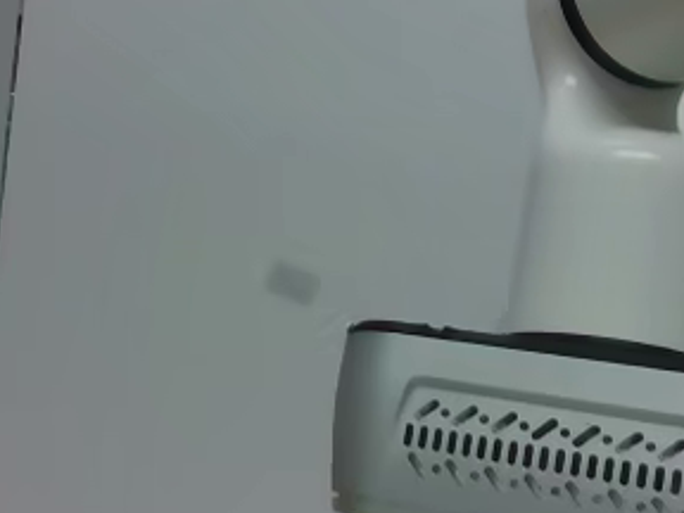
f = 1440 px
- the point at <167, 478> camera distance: 904 mm
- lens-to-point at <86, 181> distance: 920 mm
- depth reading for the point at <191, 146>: 908 mm
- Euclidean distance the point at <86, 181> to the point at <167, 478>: 197 mm
